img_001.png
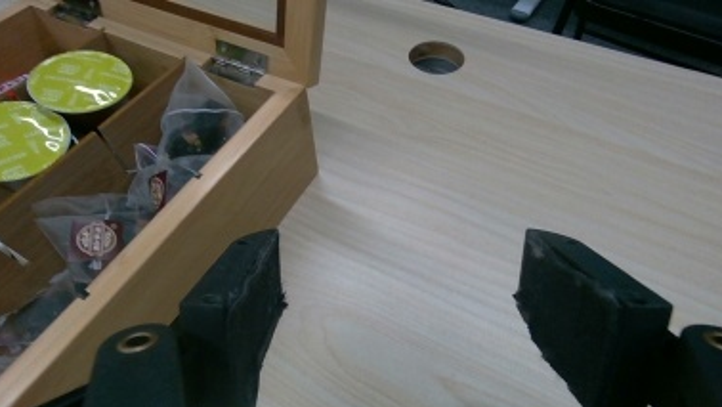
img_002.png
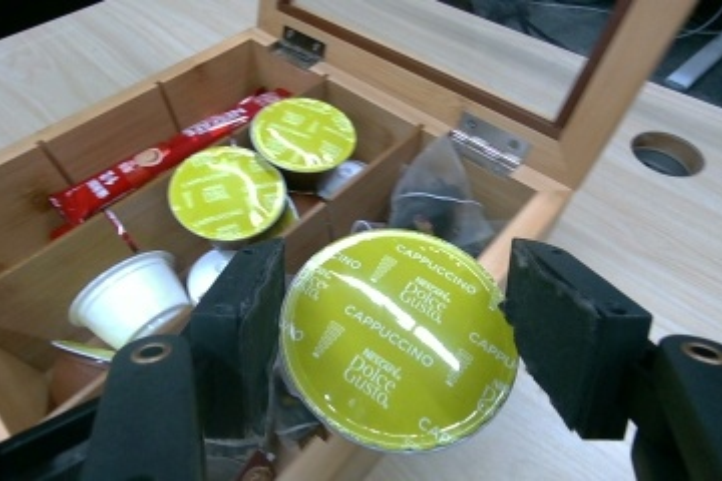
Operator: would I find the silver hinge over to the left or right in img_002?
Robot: Right.
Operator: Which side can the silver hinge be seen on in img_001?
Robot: Left.
